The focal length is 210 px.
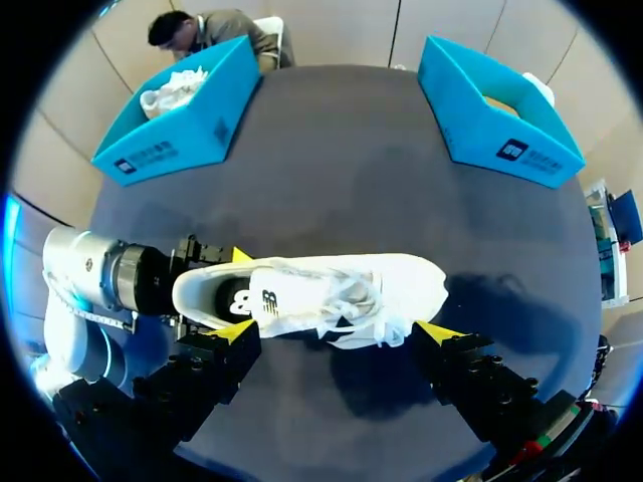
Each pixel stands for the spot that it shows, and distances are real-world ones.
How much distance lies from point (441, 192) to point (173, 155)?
473 mm

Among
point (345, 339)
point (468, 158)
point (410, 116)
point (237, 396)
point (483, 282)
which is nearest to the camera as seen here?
point (345, 339)

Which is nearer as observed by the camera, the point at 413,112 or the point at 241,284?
the point at 241,284

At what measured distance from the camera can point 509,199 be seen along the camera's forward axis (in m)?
0.30

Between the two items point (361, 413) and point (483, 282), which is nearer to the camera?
point (361, 413)

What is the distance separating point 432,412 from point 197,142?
55.5cm

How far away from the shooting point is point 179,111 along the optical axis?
18.8 centimetres

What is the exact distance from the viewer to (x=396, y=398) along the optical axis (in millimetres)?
224

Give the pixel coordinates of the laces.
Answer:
[352, 302]

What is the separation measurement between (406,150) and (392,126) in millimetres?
62

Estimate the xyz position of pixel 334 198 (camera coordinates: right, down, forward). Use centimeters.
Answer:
(-0.3, -6.9, 29.7)

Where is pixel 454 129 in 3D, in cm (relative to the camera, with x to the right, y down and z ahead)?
(20.6, -20.5, 28.4)

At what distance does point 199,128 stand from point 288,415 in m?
0.44

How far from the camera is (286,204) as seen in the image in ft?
0.97

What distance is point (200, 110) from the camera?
0.22 metres

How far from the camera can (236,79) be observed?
11.32 inches

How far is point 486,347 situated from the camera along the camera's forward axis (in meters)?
0.07

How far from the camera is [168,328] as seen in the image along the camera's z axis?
0.809ft
